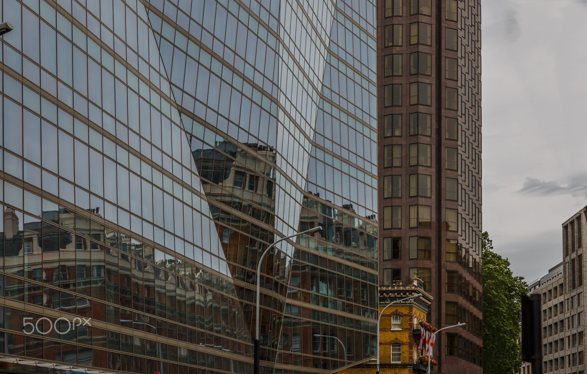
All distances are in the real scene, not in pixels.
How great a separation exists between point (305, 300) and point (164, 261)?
19.7 m

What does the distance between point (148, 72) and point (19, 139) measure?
448 inches

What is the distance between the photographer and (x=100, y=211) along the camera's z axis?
29375 millimetres

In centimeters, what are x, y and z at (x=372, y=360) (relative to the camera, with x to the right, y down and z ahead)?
(812, 1785, 7331)

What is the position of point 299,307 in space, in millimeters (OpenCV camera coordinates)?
(426, 8730, 51719)

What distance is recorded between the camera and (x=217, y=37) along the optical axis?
134 feet

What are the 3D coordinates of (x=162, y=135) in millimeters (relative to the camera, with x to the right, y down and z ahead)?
(-6521, -2591, 35625)

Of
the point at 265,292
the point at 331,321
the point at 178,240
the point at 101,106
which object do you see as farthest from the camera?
the point at 331,321

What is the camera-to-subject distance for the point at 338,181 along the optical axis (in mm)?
58312

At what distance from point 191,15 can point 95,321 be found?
17857 mm

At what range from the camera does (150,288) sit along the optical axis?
3331 cm

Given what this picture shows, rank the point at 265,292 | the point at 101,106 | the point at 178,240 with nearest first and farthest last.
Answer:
the point at 101,106
the point at 178,240
the point at 265,292

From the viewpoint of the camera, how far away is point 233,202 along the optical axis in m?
42.1

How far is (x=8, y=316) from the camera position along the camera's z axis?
76.1 feet

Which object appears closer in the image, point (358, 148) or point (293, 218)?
point (293, 218)

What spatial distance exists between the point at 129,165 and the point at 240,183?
11.6m

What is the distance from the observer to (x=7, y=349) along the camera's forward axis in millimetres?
22984

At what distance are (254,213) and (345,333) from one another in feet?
59.0

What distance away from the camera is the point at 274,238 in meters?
47.2

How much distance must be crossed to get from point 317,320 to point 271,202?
12.1 meters

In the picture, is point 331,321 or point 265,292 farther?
point 331,321

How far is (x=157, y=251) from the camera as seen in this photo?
112 ft
